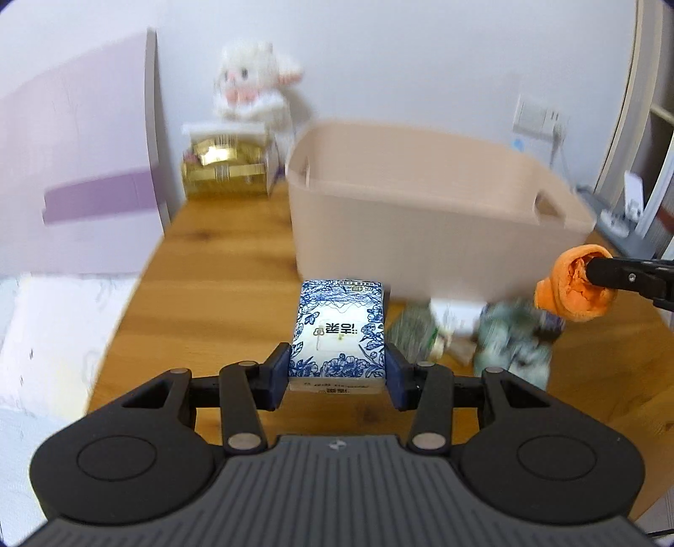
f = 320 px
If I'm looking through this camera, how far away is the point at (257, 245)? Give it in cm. 35.0cm
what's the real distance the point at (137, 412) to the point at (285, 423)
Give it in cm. 16.0cm
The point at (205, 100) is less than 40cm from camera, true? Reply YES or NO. NO
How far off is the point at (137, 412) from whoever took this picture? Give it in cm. 6.1cm
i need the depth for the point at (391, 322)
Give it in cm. 27.0cm
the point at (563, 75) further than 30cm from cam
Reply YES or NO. YES
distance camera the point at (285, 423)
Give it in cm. 20.4cm
